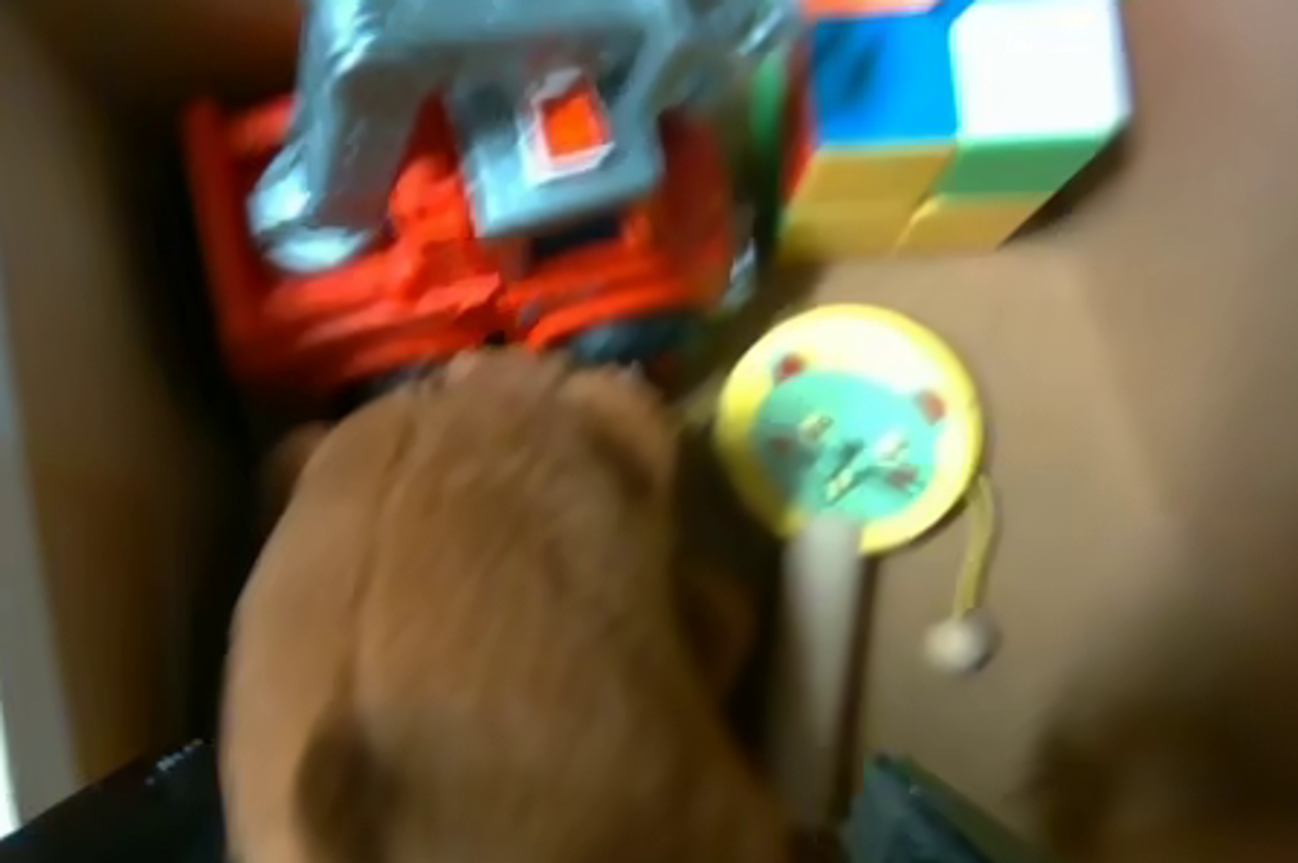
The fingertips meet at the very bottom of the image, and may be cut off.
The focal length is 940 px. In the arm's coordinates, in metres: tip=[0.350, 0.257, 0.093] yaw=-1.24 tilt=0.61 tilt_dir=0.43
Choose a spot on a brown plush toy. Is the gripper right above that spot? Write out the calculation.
Brown plush toy: pixel (485, 687)
Going straight down, the gripper lands at: (536, 801)
Gap right in the image ≈ -0.005 m
Gap up in the image ≈ 0.012 m
Image right, in the arm's axes = (cos(yaw), sin(yaw)) = (cos(-1.24), sin(-1.24)) = (0.325, -0.946)
Image up, in the arm's axes = (-sin(yaw), cos(yaw)) = (0.946, 0.325)
Move = gap right * image right + gap up * image up = -0.005 * (0.325, -0.946) + 0.012 * (0.946, 0.325) = (0.010, 0.009) m
Goal = tip + move = (0.350, 0.257) + (0.010, 0.009) = (0.360, 0.266) m
Distance to move = sqrt(0.010^2 + 0.009^2) = 0.013 m
Lined up (within 0.02 m)? 0.013 < 0.02, so yes
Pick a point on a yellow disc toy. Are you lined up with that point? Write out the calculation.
Yellow disc toy: pixel (856, 430)
Going straight down, the gripper lands at: (536, 801)
Gap right in the image ≈ 0.060 m
Gap up in the image ≈ 0.060 m
Image right, in the arm's axes = (cos(yaw), sin(yaw)) = (cos(-1.24), sin(-1.24)) = (0.325, -0.946)
Image up, in the arm's axes = (-sin(yaw), cos(yaw)) = (0.946, 0.325)
Move = gap right * image right + gap up * image up = 0.060 * (0.325, -0.946) + 0.060 * (0.946, 0.325) = (0.076, -0.037) m
Goal = tip + move = (0.350, 0.257) + (0.076, -0.037) = (0.426, 0.220) m
Distance to move = sqrt(0.076^2 + (-0.037)^2) = 0.085 m
Lined up (within 0.02 m)? 0.085 >= 0.02, so no
